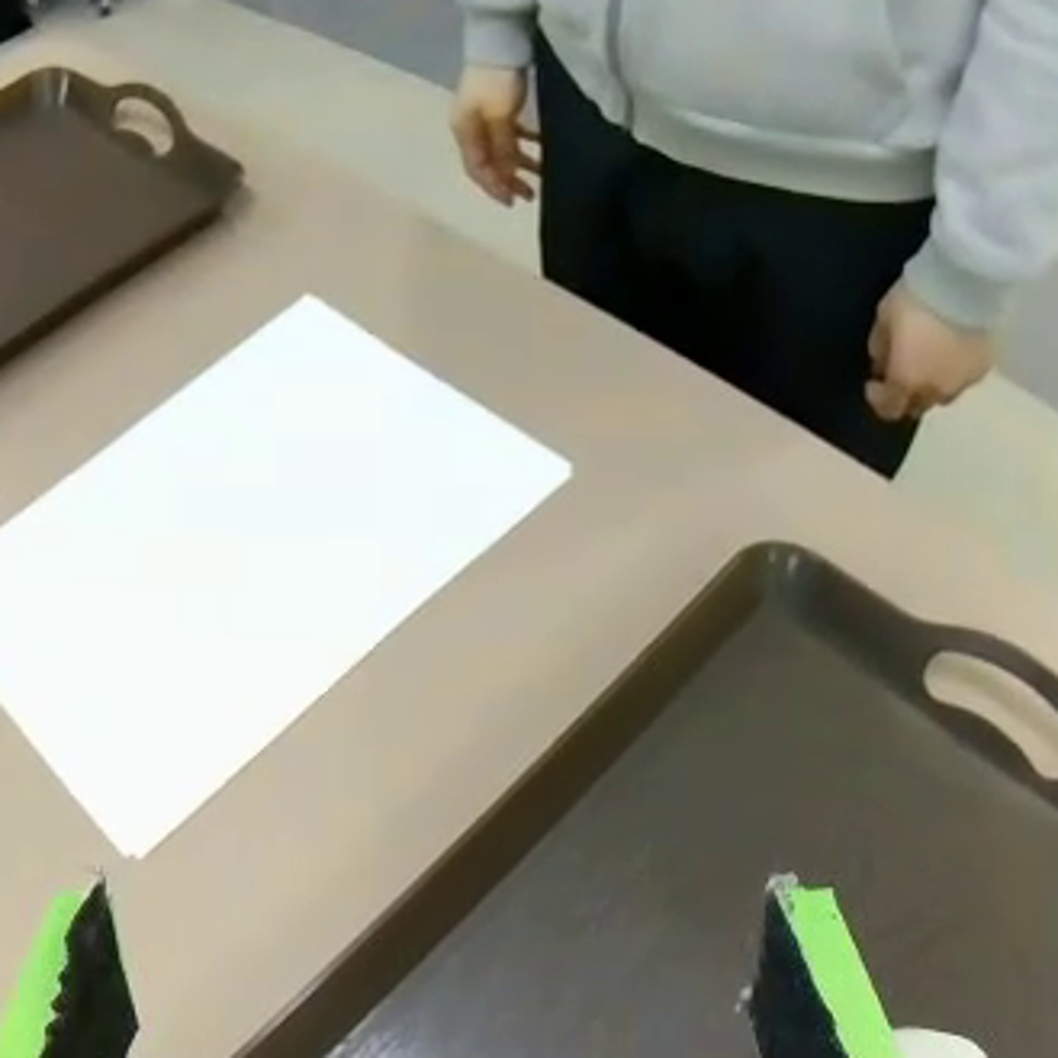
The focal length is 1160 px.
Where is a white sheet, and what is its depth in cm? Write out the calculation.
Position in the image: (155, 619)
Opposite edges: (22, 732), (435, 379)
Span in pixels = sqrt((435 - 22)^2 + (732 - 379)^2) = 543 px
Real span: about 29.4 cm
Distance = focal length * real span / span in pixels = 1160 * 29.4 / 543 = 62.8 cm
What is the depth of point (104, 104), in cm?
82.6
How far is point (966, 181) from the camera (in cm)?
62.1
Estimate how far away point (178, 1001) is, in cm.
46.4
